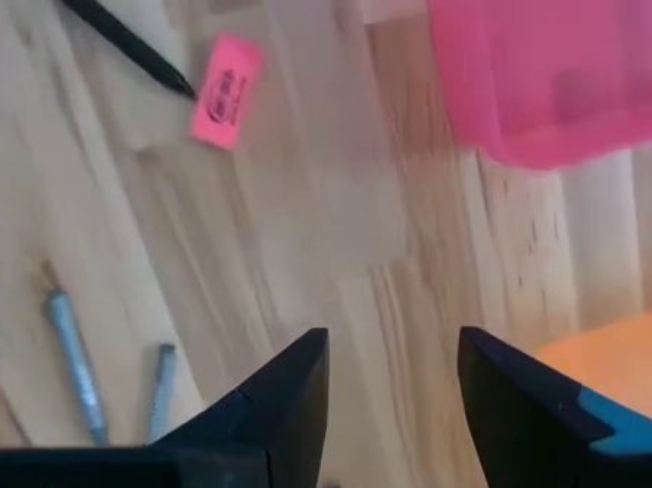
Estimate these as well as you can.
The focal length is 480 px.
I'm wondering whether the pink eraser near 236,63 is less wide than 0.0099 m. no
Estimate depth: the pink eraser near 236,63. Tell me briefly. Relative to the camera, the pink eraser near 236,63 sits at a depth of 0.22 m.
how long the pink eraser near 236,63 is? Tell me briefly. Physically, the pink eraser near 236,63 is about 0.05 m in length.
